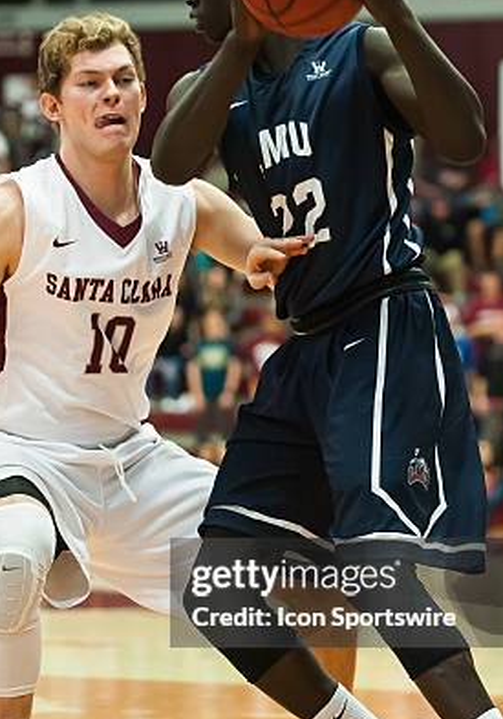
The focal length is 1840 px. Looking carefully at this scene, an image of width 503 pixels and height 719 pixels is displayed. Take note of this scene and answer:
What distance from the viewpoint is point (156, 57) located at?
2432 cm

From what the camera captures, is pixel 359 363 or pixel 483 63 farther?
pixel 483 63

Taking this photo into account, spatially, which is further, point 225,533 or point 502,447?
point 502,447

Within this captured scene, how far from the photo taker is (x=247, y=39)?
14.4ft

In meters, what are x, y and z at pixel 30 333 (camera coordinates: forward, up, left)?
(5.08, 0.07, 0.61)

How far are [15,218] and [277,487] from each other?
1024 mm

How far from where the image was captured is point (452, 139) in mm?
4248

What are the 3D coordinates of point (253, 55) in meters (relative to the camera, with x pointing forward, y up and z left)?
(4.43, 0.73, 0.00)

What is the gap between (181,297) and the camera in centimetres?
1827

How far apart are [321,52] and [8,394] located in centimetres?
128

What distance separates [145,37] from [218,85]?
20307 mm

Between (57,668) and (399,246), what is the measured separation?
13.1 ft

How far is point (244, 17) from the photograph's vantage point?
4346 millimetres

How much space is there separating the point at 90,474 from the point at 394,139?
126cm

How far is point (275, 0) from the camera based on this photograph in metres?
4.19

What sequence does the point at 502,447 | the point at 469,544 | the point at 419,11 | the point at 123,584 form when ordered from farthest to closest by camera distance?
the point at 419,11 > the point at 502,447 > the point at 123,584 > the point at 469,544

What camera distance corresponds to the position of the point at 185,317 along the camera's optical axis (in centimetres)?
1778

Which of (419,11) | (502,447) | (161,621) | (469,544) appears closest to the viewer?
(469,544)

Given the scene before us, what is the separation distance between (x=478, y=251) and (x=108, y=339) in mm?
14084

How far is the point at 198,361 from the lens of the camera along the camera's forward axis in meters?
16.8

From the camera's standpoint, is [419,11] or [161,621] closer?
[161,621]

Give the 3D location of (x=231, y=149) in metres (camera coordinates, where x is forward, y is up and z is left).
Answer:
(4.80, 0.55, 0.05)

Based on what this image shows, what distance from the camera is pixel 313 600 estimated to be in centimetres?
493
